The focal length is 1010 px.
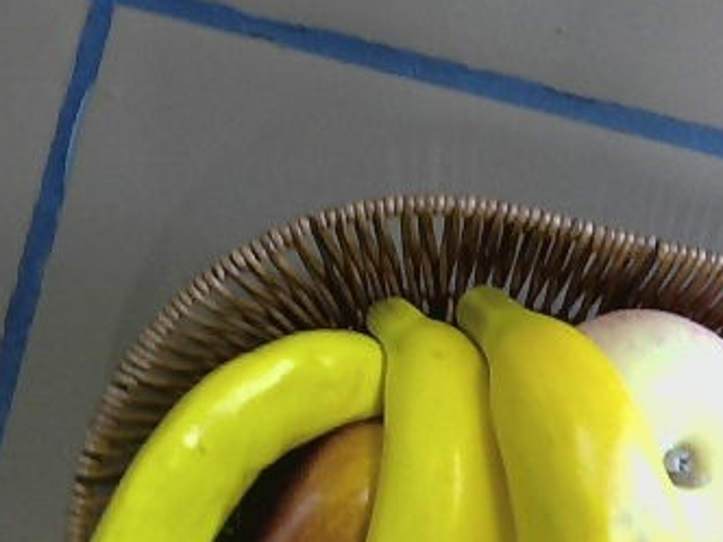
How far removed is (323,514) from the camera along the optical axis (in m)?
0.308

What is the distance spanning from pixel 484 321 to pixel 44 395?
171 mm

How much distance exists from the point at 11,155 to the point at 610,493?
0.793ft

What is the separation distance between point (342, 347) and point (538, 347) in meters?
0.078

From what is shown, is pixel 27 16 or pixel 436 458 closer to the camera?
pixel 436 458

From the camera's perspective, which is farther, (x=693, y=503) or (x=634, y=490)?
(x=693, y=503)

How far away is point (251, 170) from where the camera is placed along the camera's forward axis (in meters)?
0.363

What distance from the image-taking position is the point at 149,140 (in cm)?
36.4

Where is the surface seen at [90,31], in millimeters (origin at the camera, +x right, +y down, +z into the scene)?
(-97, -86, 362)

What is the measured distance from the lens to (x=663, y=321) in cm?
30.6

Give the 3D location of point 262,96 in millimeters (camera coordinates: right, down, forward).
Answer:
(-36, -63, 362)

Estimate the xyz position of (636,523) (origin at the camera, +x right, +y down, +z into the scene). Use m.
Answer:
(0.068, 0.062, 0.248)

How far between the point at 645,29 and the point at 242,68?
144 millimetres

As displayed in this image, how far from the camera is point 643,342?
0.967ft

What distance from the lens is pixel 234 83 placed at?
36.2 centimetres

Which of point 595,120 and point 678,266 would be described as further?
point 595,120

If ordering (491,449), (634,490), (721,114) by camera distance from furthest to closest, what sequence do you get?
(721,114)
(491,449)
(634,490)

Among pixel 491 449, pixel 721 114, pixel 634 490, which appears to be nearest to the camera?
pixel 634 490

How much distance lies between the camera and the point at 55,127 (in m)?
0.364

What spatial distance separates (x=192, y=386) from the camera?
338mm

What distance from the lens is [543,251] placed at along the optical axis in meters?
0.325

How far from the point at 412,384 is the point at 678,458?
0.078 metres

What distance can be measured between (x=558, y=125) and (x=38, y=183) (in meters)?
0.189
